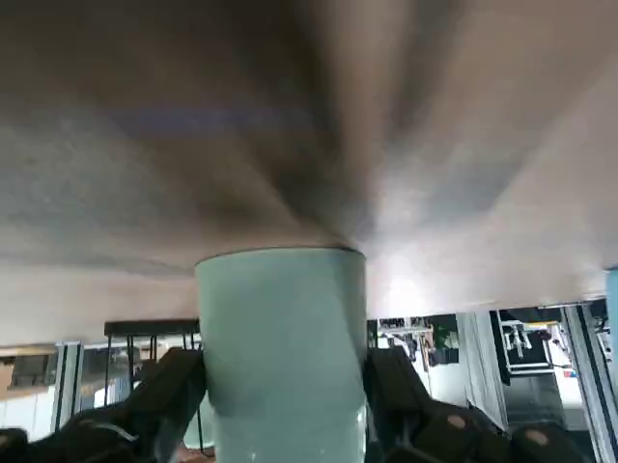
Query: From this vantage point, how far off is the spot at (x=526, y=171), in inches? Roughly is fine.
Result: 3 inches
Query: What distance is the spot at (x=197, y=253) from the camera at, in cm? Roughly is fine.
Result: 13 centimetres
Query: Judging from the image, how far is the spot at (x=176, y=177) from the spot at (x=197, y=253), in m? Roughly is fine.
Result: 0.06 metres
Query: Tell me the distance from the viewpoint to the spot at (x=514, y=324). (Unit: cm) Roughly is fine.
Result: 694 centimetres
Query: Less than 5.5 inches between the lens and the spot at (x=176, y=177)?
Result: Yes
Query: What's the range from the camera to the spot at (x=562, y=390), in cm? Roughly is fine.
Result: 604 centimetres
